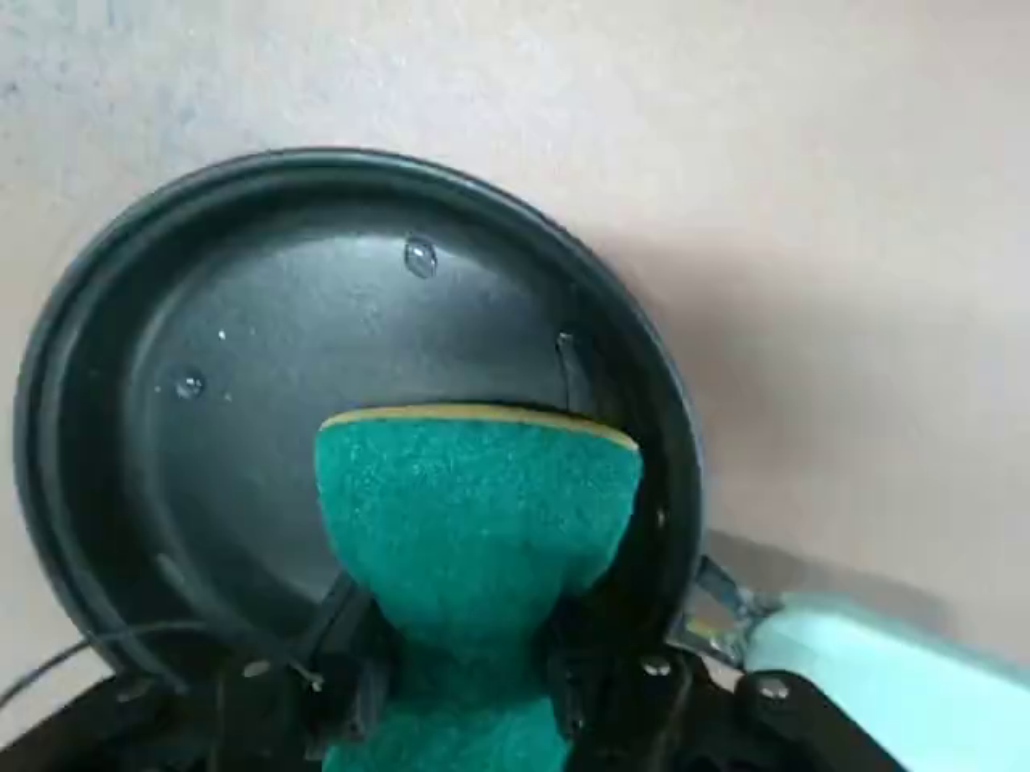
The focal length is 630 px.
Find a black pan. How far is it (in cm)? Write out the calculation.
Location: (284, 290)
Edge pixels: (16, 401), (678, 383)
Span in the image = √((678 − 16)² + (401 − 383)²) = 662 px
Real span ≈ 15.3 cm
Distance = focal length × real span ÷ span in the image = 630 × 15.3 ÷ 662 = 14.6 cm
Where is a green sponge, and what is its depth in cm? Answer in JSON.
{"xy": [470, 513], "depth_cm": 12.1}
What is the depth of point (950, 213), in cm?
14.1
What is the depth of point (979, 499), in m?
0.159
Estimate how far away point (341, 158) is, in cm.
12.5
